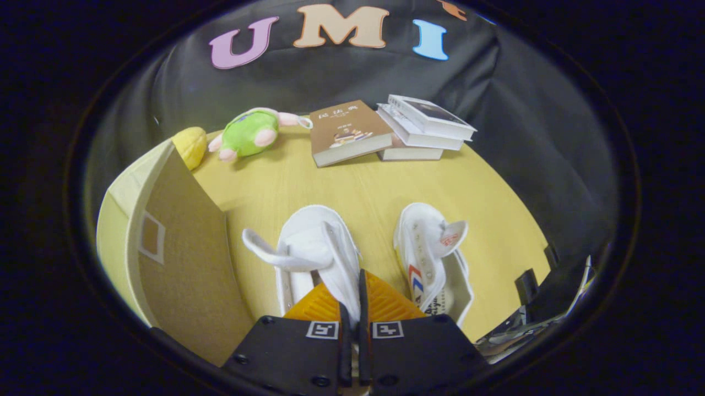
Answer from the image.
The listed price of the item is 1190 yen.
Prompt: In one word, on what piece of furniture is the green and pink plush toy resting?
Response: Table

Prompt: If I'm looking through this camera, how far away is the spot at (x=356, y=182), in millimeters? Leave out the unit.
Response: 341

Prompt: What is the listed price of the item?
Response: The listed price is 1190 yen.

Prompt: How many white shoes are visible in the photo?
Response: There are two white shoes.

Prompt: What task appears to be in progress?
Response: Handling a shoe's strap

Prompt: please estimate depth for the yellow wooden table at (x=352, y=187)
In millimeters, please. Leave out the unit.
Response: 333

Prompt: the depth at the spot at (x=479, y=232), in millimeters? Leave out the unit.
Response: 281

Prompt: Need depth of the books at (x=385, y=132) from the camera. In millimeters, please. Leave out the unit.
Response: 336

